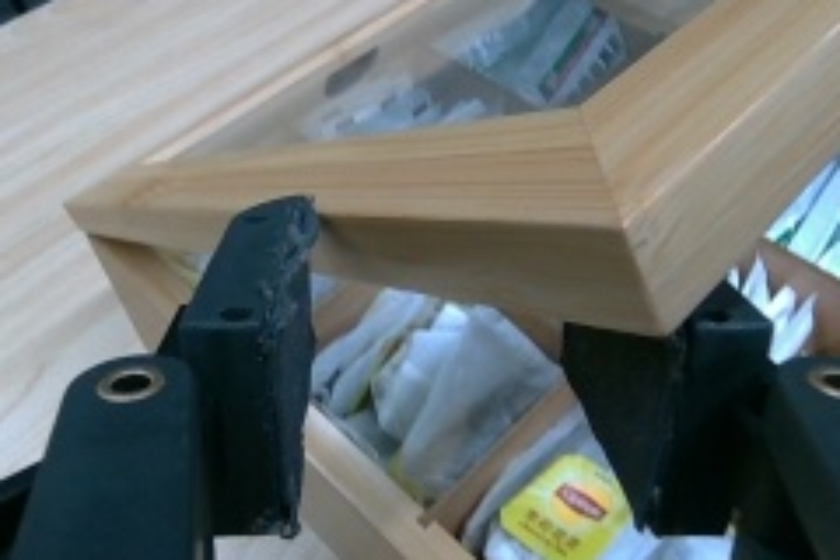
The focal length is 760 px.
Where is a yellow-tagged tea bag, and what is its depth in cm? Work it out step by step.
Position in the image: (565, 516)
Edge pixels: (536, 480), (603, 547)
Size in the image = √((603 − 536)² + (547 − 480)²) = 95 px
True size ≈ 2.5 cm
Distance from the camera = focal length × true size / size in the image = 760 × 2.5 / 95 = 20.0 cm
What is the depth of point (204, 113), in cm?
40.5
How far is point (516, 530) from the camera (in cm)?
19.7
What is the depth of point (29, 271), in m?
0.341
